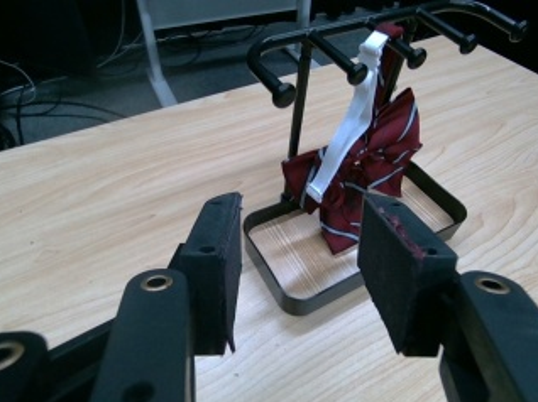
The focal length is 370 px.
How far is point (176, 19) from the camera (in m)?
1.57
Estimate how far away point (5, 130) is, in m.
1.44
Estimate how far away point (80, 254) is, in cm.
33.7
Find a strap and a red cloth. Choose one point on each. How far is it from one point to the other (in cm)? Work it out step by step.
Strap: pixel (359, 115), depth ≈ 25.4 cm
Red cloth: pixel (376, 161), depth ≈ 32.7 cm
Gap across the image ≈ 4.1 cm
Depth gap = 32.7 - 25.4 = 7.3 cm
Distance = √(gap across the image² + depth gap²) = √(4.1² + 7.3²) = 8.4 cm
